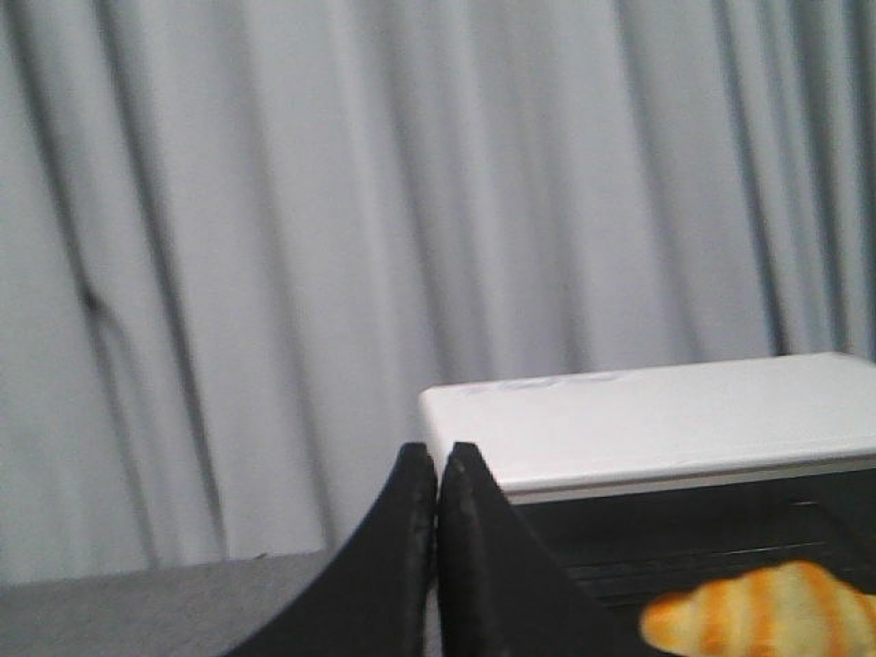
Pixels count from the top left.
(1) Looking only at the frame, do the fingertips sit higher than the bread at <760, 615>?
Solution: Yes
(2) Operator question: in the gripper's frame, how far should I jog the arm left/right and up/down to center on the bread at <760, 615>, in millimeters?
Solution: 187 millimeters to the right / 232 millimeters down
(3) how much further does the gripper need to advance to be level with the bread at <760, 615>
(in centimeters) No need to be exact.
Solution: About 20 centimeters
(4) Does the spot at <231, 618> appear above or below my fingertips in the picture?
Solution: Below
